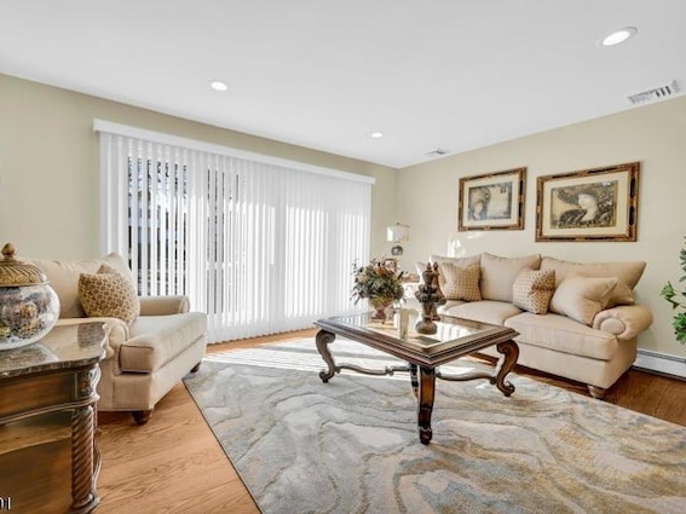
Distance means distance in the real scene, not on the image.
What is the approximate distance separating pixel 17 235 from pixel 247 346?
2228mm

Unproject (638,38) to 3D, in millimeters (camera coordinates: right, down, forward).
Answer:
(1842, -1370, 2075)

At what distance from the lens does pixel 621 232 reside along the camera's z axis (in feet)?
10.7

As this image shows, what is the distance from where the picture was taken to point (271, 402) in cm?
224

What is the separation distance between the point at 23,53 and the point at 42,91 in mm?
499

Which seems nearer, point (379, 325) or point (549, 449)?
point (549, 449)

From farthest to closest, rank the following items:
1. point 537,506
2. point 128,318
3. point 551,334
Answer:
point 551,334
point 128,318
point 537,506

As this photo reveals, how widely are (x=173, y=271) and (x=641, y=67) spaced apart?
14.2ft

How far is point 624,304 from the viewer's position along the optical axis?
9.51 feet

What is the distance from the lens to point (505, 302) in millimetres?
3532

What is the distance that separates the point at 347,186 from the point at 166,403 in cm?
354

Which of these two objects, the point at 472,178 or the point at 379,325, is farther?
the point at 472,178

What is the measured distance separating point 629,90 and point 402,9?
89.7 inches

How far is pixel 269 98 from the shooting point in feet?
9.56

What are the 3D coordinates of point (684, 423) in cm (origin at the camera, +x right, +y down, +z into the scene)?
(217, 107, 213)

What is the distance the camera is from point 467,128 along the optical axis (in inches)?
144

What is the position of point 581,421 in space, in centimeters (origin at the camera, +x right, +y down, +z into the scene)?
(152, 106, 212)

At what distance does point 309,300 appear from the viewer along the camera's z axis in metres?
4.47

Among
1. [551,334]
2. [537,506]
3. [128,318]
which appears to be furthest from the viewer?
[551,334]

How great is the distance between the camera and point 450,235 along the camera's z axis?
469cm

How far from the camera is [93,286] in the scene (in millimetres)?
2085

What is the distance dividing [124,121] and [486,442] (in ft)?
13.0

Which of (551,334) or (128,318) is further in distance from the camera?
(551,334)
